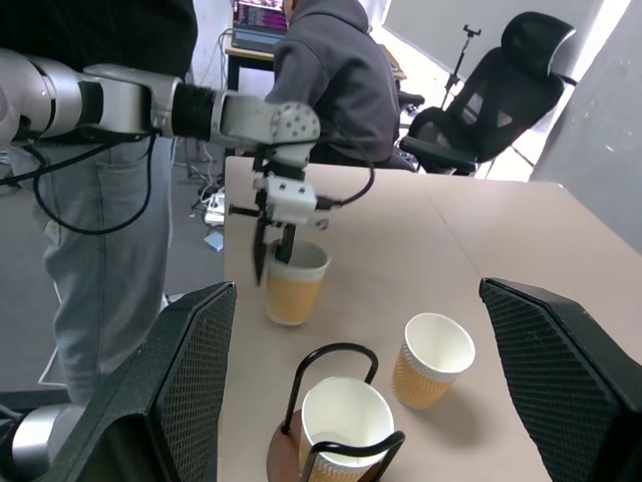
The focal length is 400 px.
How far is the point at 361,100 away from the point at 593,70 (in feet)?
1.937

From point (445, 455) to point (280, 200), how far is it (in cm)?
29.9

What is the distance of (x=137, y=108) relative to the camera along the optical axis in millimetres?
388

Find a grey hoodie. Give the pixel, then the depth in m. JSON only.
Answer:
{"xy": [337, 70], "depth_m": 1.028}

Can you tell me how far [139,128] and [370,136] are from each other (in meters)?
0.830

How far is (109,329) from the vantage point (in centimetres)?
75.1

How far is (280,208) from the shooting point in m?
0.378

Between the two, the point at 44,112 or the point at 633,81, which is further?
the point at 633,81

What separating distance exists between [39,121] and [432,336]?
41.8cm

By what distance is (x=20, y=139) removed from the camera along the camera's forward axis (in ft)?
1.068

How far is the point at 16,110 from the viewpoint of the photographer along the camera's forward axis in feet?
0.989

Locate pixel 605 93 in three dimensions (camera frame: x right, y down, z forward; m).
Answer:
(0.719, -0.368, 0.963)

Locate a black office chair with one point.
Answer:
[501,90]

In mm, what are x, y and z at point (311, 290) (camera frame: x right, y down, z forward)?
(-5, 55, 449)

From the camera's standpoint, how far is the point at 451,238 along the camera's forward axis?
0.703 meters

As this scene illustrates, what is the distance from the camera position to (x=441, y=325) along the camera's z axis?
410 millimetres

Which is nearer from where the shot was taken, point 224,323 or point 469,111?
point 224,323

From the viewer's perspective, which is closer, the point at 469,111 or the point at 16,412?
the point at 16,412

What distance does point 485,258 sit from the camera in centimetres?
67.0
